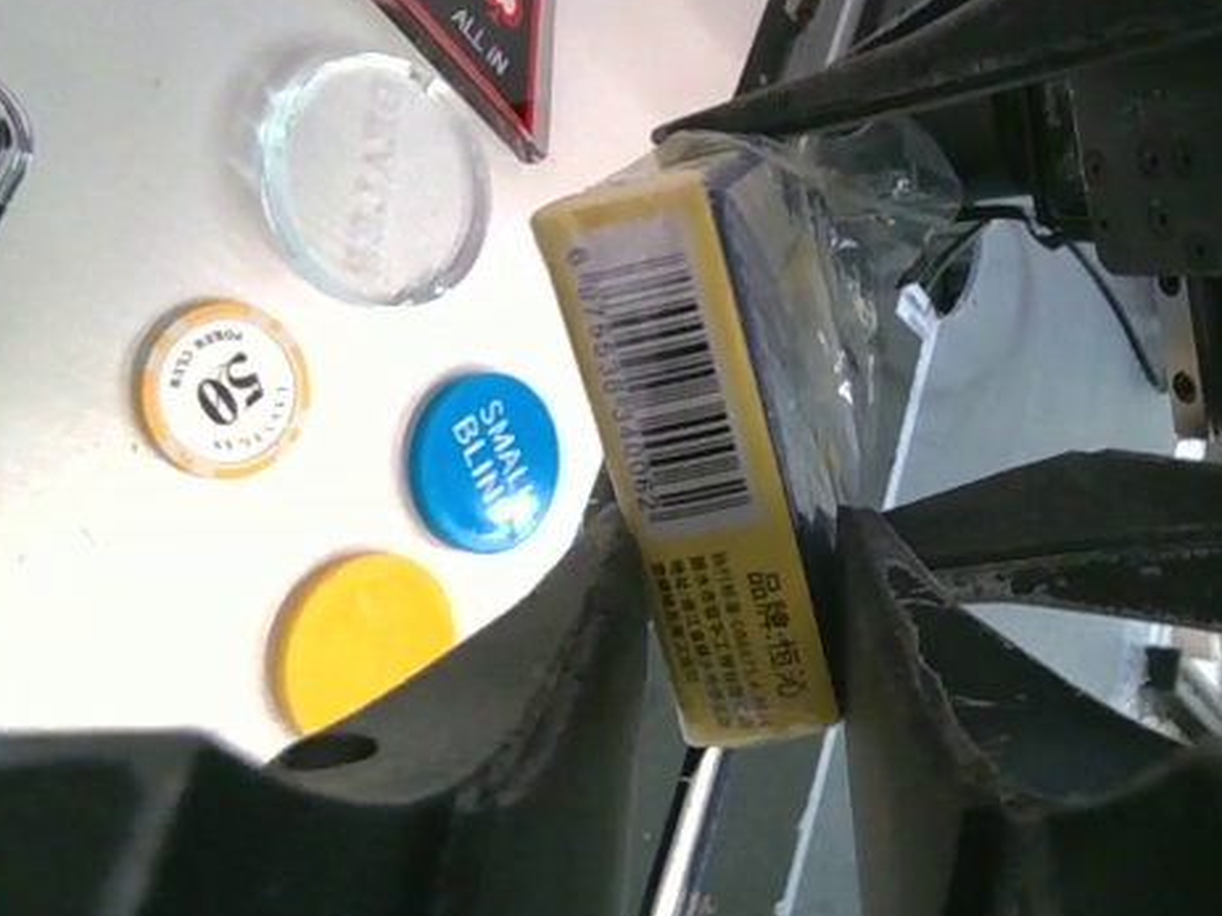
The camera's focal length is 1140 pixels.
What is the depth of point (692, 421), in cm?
12.2
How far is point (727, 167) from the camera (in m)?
0.13
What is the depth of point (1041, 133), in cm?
39.6
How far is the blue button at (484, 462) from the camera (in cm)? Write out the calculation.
Physical size ≈ 4.9 cm
Endpoints: (484, 373), (484, 553)
Apparent size = 553 - 373 = 180 px
Depth = focal length · physical size / apparent size = 1140 · 4.9 / 180 = 31.0 cm
